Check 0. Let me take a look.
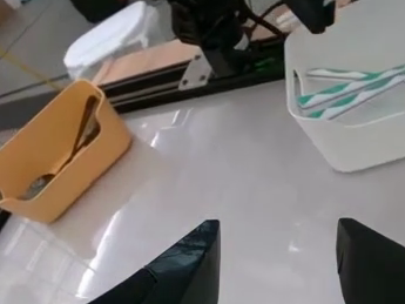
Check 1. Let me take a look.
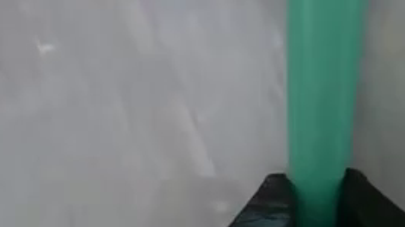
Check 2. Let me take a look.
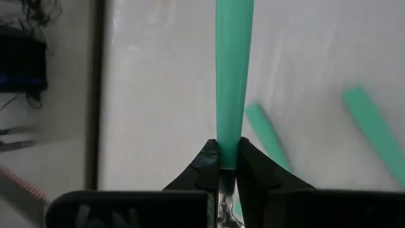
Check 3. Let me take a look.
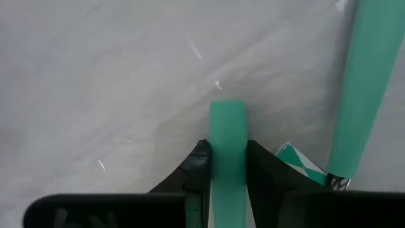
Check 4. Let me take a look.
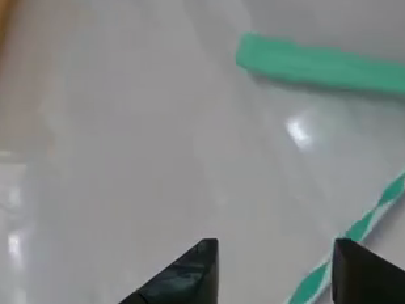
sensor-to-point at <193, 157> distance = 25 centimeters
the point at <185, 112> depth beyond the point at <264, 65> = 4 centimeters
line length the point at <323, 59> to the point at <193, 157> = 9 centimeters
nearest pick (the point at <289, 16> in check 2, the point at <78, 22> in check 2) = The point at <289, 16> in check 2
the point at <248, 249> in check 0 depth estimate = 34 centimeters
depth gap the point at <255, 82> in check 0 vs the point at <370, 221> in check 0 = 21 centimeters
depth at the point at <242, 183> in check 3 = 9 centimeters
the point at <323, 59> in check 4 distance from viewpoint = 20 centimeters
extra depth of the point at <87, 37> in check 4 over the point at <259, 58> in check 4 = 14 centimeters
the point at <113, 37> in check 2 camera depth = 36 centimeters
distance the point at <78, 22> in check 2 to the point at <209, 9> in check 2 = 192 centimeters
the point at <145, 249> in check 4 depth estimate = 24 centimeters
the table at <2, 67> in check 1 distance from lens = 12 centimeters
